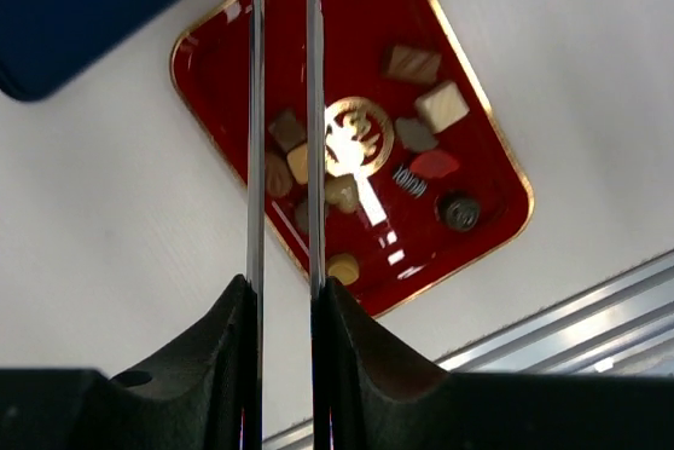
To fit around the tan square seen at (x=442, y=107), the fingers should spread 2.8 cm.
